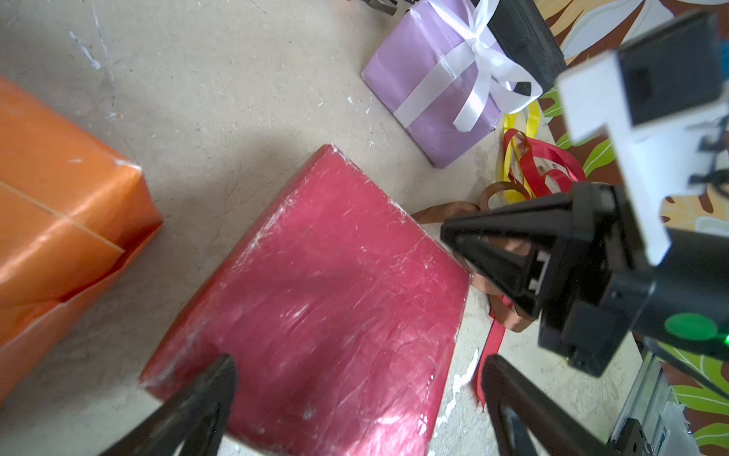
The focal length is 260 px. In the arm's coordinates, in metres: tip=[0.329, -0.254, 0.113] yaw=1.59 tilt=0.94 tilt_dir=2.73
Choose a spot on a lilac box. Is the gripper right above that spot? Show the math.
Lilac box: pixel (421, 40)
Where the gripper would land: (335, 362)
Error right in the image ≈ 0.074 m
Error up in the image ≈ 0.240 m
Image right, in the arm's axes = (cos(yaw), sin(yaw)) = (cos(1.59), sin(1.59)) = (-0.019, 1.000)
Image up, in the arm's axes = (-sin(yaw), cos(yaw)) = (-1.000, -0.019)
Move = error right * image right + error up * image up = 0.074 * (-0.019, 1.000) + 0.240 * (-1.000, -0.019) = (-0.241, 0.069) m
Target = tip + move = (0.329, -0.254) + (-0.241, 0.069) = (0.088, -0.185) m
Length of the move = sqrt((-0.241)^2 + 0.069^2) = 0.251 m
Lined up (within 0.02 m)? 0.251 >= 0.02, so no
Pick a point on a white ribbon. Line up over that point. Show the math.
White ribbon: pixel (499, 72)
Where the gripper would land: (335, 362)
Error right in the image ≈ 0.155 m
Error up in the image ≈ 0.232 m
Image right, in the arm's axes = (cos(yaw), sin(yaw)) = (cos(1.59), sin(1.59)) = (-0.019, 1.000)
Image up, in the arm's axes = (-sin(yaw), cos(yaw)) = (-1.000, -0.019)
Move = error right * image right + error up * image up = 0.155 * (-0.019, 1.000) + 0.232 * (-1.000, -0.019) = (-0.235, 0.151) m
Target = tip + move = (0.329, -0.254) + (-0.235, 0.151) = (0.094, -0.103) m
Length of the move = sqrt((-0.235)^2 + 0.151^2) = 0.279 m
Lined up to begin with (within 0.02 m)? 0.279 >= 0.02, so no
